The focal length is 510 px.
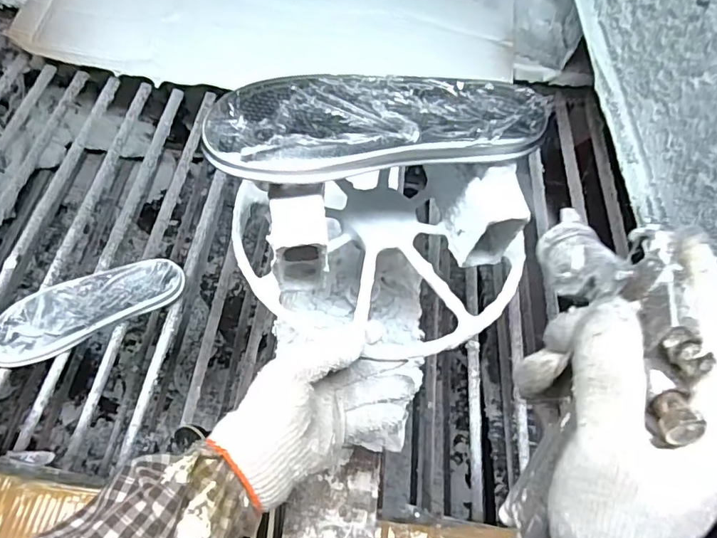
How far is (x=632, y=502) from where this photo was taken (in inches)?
8.10

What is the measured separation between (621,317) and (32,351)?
0.732 m

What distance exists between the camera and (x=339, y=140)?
386 mm

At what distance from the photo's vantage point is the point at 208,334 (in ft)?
2.415

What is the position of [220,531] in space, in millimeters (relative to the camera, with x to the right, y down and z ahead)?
(-90, 170, 330)

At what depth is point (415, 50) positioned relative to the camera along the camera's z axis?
1.057m

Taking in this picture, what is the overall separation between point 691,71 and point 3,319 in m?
0.978

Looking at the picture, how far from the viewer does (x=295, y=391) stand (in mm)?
373

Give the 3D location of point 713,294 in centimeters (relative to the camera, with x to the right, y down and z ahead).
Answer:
(15.1, 1.1, 22.7)

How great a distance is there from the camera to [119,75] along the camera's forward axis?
3.210 feet

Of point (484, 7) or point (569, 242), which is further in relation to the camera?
point (484, 7)

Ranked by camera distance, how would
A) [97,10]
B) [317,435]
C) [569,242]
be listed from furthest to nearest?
[97,10], [317,435], [569,242]

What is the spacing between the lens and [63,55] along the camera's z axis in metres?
0.965

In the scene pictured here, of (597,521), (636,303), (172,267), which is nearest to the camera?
(597,521)

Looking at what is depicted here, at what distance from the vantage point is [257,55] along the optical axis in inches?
39.91

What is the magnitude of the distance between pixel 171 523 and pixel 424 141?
1.033 feet

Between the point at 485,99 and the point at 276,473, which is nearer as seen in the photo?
the point at 276,473

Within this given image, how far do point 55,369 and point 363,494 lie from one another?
0.452 meters

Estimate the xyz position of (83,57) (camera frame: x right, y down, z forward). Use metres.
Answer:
(-0.529, -0.405, 0.967)

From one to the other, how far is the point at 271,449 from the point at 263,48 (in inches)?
34.78

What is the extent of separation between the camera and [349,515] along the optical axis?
57.0 cm

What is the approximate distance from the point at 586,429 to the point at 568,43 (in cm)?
105.3

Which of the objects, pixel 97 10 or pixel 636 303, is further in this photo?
pixel 97 10
